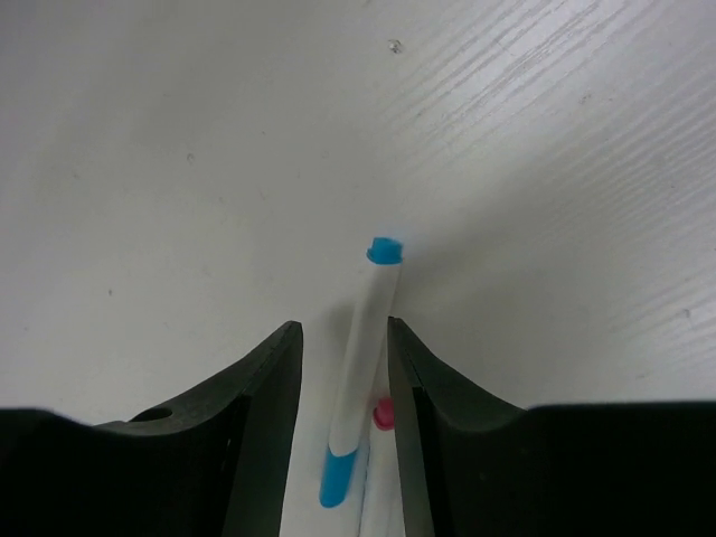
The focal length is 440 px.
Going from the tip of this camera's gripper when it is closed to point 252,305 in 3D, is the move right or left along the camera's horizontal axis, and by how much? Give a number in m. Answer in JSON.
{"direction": "left", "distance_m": 0.042}

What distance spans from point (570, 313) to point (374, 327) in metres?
0.070

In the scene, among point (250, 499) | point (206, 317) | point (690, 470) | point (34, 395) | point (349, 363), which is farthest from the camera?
point (34, 395)

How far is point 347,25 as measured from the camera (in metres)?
0.149

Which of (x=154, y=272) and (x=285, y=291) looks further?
(x=154, y=272)

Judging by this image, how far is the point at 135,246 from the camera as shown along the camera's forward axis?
0.678 ft

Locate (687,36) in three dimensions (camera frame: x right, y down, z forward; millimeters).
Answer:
(89, -64, 119)

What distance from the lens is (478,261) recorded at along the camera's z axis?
0.506 feet

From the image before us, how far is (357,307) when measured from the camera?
0.175 meters

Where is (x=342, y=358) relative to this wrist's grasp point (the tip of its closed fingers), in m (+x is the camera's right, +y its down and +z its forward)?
(-0.002, 0.017, 0.035)

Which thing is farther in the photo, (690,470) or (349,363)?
(349,363)

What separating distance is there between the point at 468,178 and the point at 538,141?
0.95 inches

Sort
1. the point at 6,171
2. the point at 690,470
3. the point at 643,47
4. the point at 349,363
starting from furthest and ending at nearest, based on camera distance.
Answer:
the point at 6,171 > the point at 349,363 > the point at 643,47 > the point at 690,470

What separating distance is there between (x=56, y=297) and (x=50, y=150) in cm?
7.8

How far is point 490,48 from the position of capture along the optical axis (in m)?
0.136

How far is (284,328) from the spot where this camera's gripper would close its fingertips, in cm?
2.4

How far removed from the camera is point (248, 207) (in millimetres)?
180

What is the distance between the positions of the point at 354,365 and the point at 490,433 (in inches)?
5.63

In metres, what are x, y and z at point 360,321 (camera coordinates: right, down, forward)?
(0.000, 0.020, 0.175)

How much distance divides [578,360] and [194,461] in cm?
13.8

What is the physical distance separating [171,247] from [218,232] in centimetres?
2.8

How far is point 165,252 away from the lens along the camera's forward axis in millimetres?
201

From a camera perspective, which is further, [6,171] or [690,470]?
[6,171]

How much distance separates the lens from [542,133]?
13.7cm

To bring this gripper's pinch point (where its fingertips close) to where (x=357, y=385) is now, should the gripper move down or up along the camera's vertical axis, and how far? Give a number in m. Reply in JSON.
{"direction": "down", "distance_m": 0.028}

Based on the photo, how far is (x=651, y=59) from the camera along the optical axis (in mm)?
123

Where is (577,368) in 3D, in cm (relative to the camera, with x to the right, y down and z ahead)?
(7.5, 3.4, 15.2)
